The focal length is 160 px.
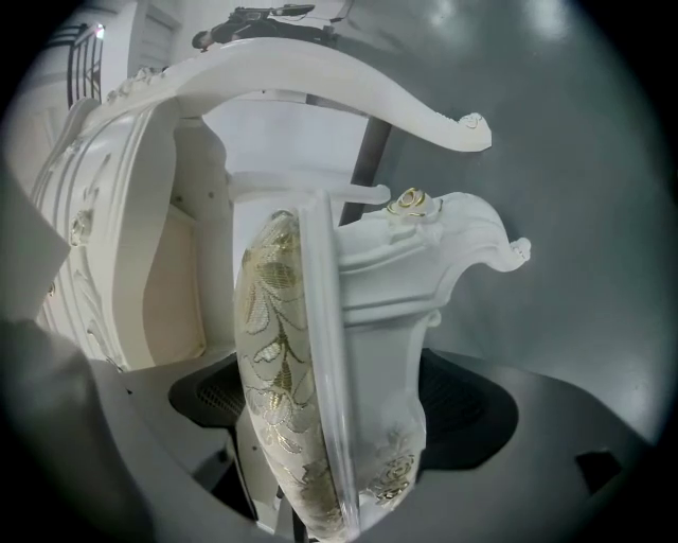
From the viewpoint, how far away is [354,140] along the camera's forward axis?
48.7 cm

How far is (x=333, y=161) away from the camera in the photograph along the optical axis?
1.772ft

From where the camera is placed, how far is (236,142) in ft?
1.235

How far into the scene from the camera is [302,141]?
1.456 feet
